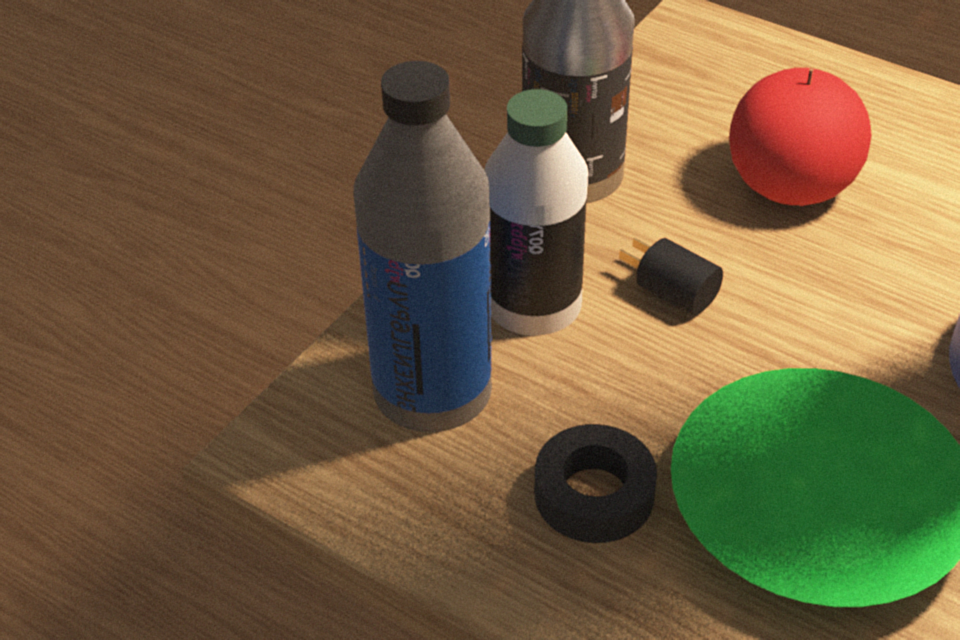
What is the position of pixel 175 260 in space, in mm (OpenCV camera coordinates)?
(-462, -90, 2243)

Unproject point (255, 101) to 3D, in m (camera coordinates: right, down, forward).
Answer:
(-0.383, -0.372, 2.521)

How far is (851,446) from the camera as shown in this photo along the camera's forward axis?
750 mm

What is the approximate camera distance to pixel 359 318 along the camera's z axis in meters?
0.826

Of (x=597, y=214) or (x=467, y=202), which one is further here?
(x=597, y=214)

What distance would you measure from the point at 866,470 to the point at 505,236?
218 mm

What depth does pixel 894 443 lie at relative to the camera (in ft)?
2.439

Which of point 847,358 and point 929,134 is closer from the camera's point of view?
point 847,358

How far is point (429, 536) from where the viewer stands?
72.0cm

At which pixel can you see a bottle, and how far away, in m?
(536, 218), 0.754 m

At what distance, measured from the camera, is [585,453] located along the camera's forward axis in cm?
73.8

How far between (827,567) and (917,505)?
59 mm

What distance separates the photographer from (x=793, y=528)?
71.5 cm

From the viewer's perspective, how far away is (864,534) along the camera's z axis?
71.2 cm

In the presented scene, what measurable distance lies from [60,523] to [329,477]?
1.253m

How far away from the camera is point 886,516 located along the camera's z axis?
0.719 meters

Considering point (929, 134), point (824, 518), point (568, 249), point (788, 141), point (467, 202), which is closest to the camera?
point (467, 202)

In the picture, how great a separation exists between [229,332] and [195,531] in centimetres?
35.4
